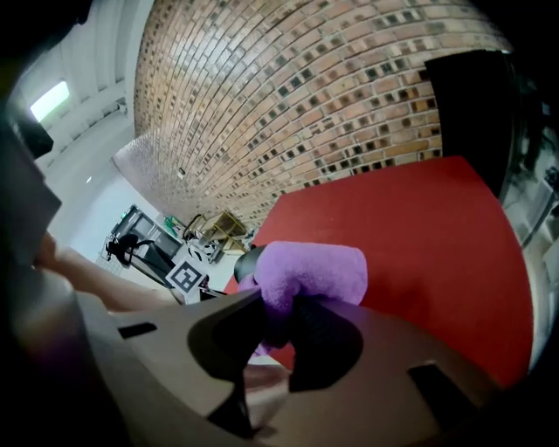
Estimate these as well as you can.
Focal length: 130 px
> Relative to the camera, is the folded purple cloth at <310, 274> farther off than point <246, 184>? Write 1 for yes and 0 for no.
0
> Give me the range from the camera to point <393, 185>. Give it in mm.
312 millimetres.
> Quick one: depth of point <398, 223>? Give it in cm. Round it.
24 centimetres.
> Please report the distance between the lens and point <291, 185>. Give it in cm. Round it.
94 centimetres.
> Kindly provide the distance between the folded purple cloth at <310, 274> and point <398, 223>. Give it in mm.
303 millimetres.
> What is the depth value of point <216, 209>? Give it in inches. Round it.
73 inches.
